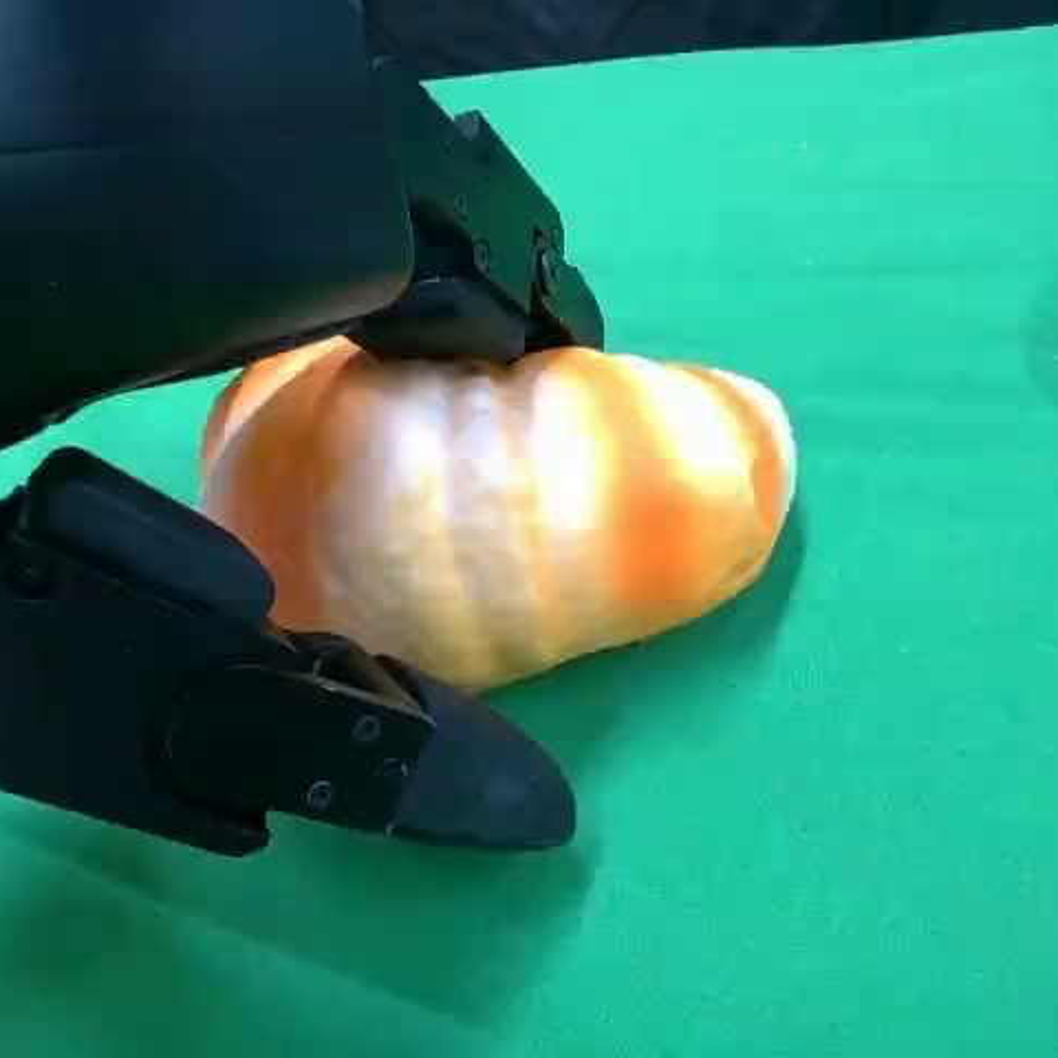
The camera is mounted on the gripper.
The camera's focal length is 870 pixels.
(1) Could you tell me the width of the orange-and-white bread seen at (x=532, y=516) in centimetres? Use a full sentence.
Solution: The breadth of the orange-and-white bread seen at (x=532, y=516) is about 4.8 cm.
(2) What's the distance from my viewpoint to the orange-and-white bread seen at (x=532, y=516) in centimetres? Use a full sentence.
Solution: Looking through the camera, the orange-and-white bread seen at (x=532, y=516) is about 12.1 cm away.
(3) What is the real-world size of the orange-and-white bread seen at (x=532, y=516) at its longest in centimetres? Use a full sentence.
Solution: The overall length of the orange-and-white bread seen at (x=532, y=516) works out to 9.0 cm.
